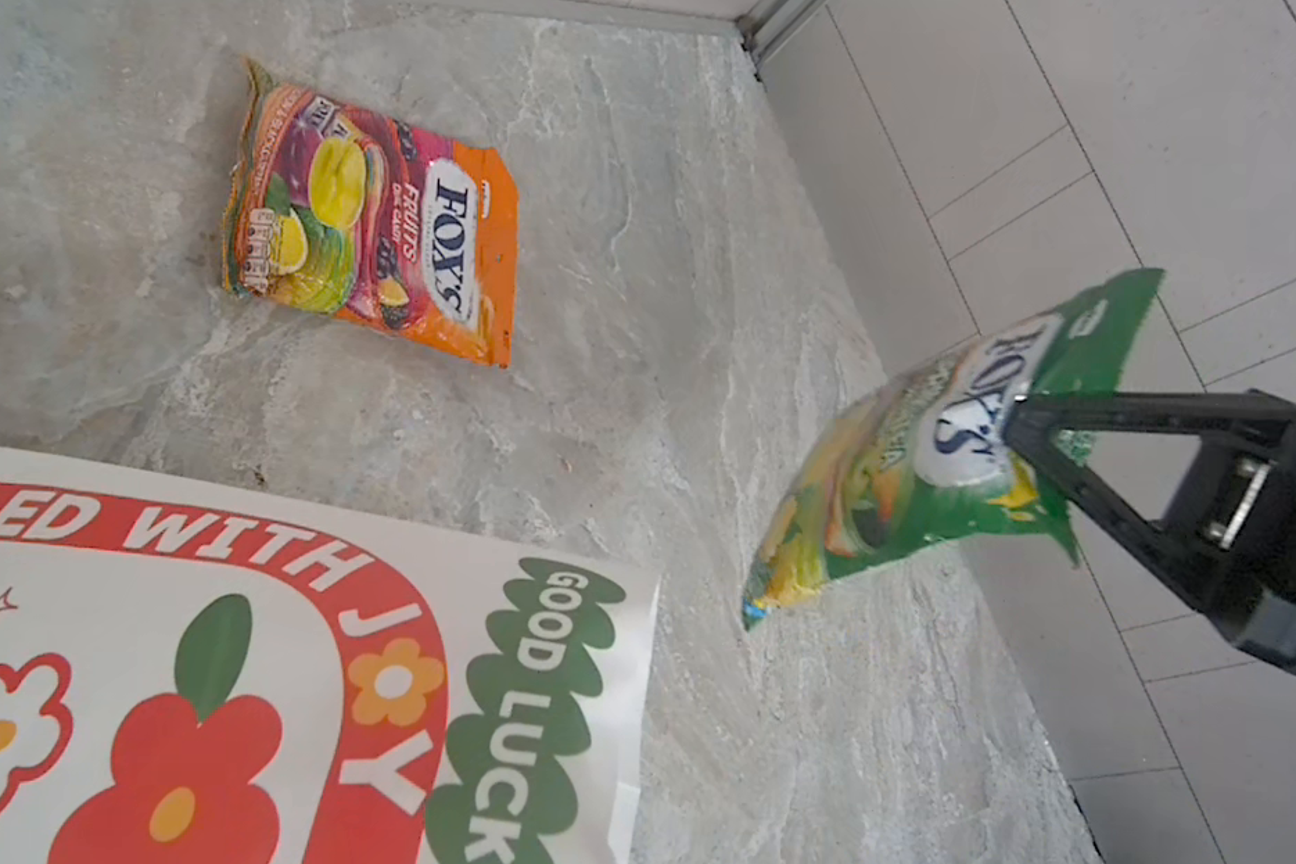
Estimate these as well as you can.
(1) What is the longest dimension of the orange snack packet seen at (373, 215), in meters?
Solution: 0.164 meters.
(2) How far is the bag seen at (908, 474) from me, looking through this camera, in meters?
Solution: 0.373 meters.
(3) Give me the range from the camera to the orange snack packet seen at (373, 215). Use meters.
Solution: 0.483 meters.
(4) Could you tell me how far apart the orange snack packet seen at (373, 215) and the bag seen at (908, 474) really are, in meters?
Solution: 0.287 meters.
